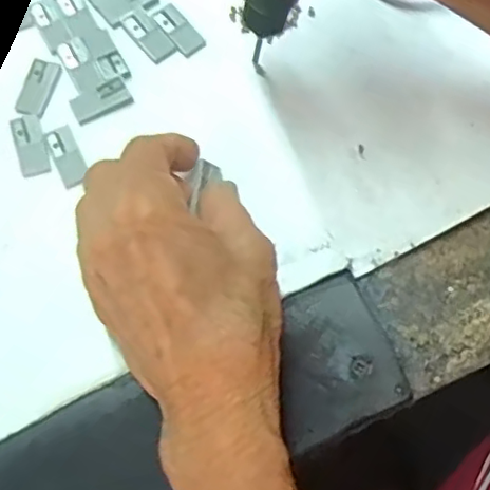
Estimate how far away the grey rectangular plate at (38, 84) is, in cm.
30.6
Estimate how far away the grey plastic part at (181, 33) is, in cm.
32.1
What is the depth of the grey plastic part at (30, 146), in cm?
29.7
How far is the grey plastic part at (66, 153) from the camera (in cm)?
29.7
